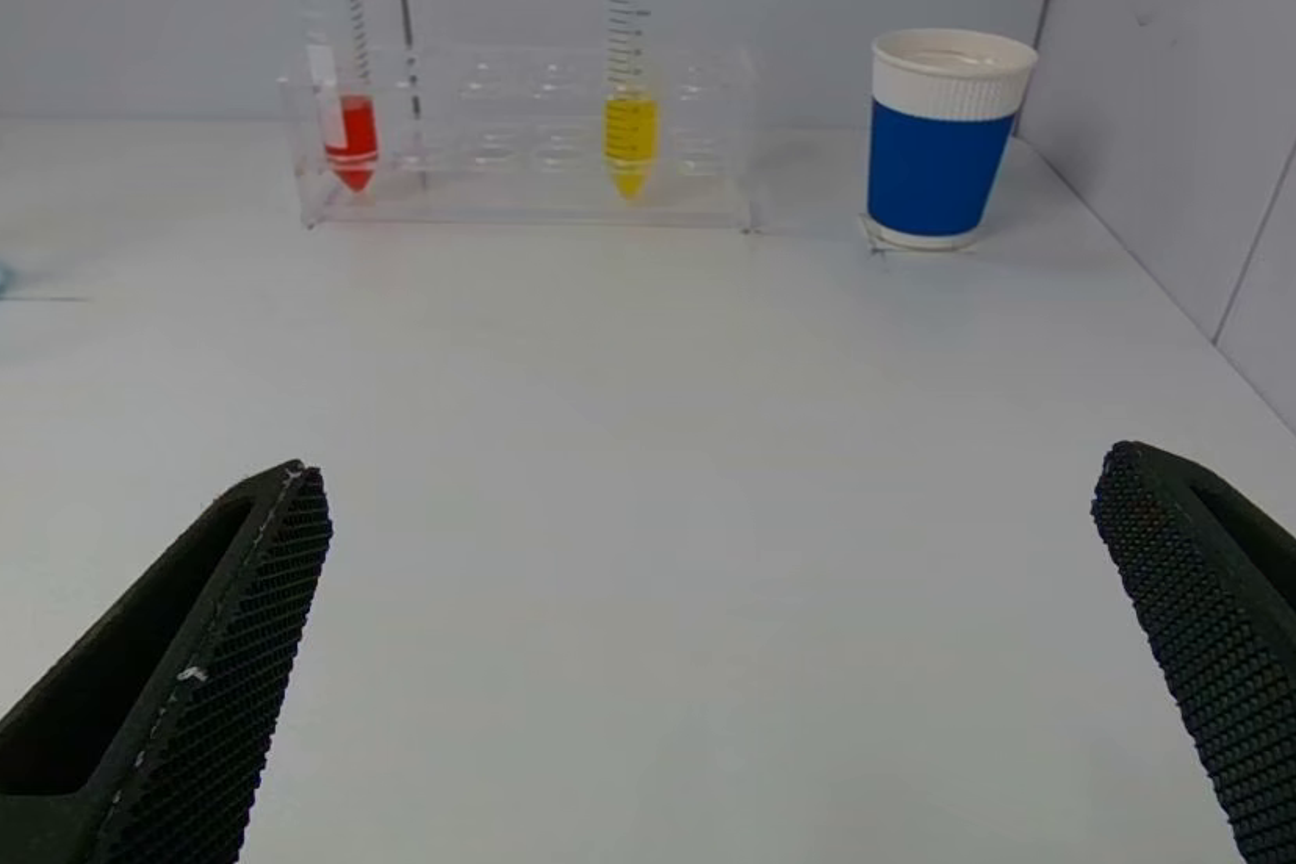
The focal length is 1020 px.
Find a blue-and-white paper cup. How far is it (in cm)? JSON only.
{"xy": [949, 80], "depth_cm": 46.1}
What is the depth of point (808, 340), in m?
0.449
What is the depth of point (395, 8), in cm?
63.4
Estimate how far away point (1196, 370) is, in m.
0.435
